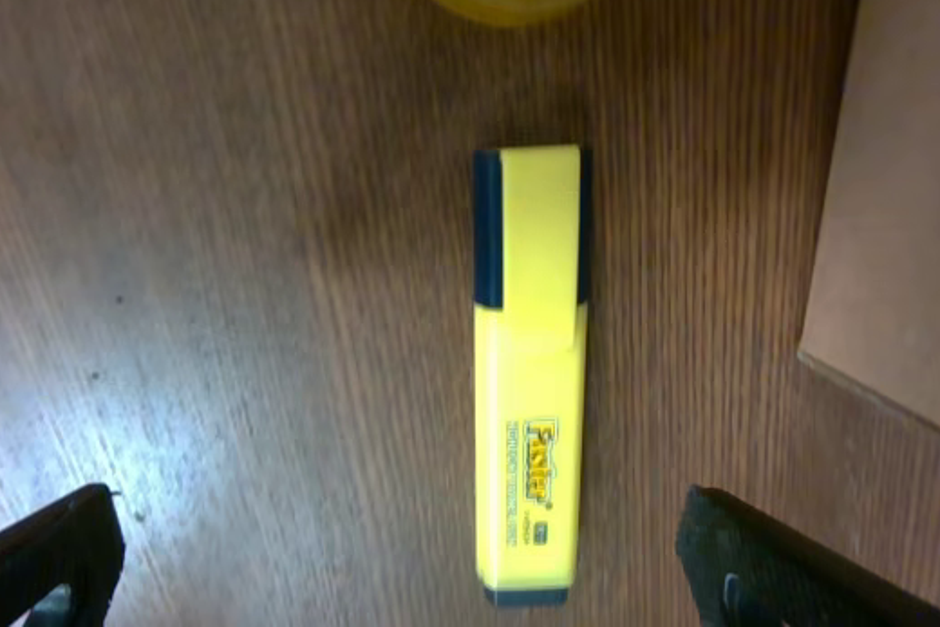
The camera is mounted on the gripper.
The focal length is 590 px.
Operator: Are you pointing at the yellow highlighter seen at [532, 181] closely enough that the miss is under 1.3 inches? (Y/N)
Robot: N
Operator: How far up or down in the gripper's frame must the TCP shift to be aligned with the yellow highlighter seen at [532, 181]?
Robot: up 1.7 inches
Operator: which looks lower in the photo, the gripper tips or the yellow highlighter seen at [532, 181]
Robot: the gripper tips
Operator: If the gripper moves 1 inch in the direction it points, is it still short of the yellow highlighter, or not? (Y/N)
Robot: Y
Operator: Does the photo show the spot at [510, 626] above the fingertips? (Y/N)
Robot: N
